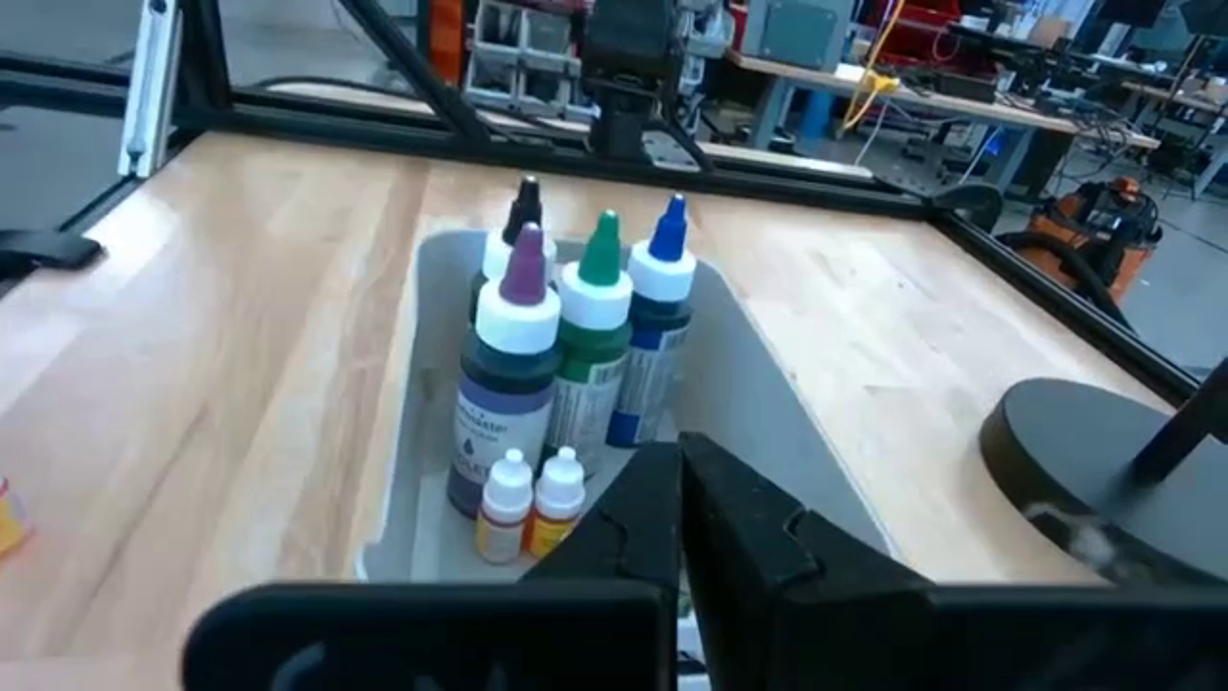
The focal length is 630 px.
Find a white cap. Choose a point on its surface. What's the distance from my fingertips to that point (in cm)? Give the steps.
Where the fingertips would meet: at (676, 454), depth: about 10.9 cm
White cap: at (509, 480), depth: about 21.2 cm
Ahead = object depth - fingertip depth = 21.2 - 10.9 = 10.3 cm
Right of the fingertips: about -4.7 cm
Down from the fingertips: about 2.6 cm
Straight-line distance = sqrt(ahead^2 + right^2 + down^2) = sqrt(10.3^2 + (-4.7)^2 + 2.6^2) = 11.6 cm
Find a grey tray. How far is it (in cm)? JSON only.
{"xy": [735, 400], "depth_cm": 26.9}
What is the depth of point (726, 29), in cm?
194.6
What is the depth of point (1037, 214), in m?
2.539
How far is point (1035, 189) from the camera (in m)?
3.348
